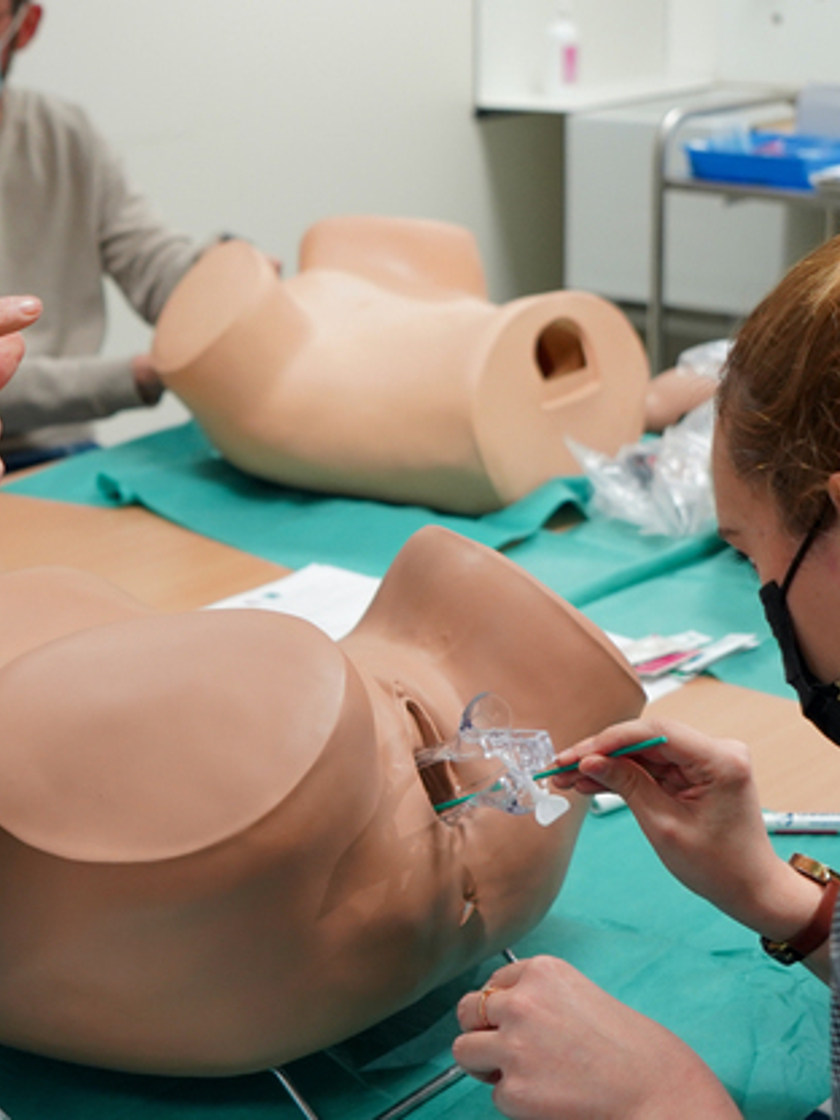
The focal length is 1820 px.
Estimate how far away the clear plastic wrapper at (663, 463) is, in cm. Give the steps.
Edges: (690, 348), (690, 537)
Physical size ≈ 23.7 cm
Size in the image = 537 − 348 = 189 px
Depth = focal length × physical size ÷ size in the image = 1820 × 23.7 ÷ 189 = 228.2 cm
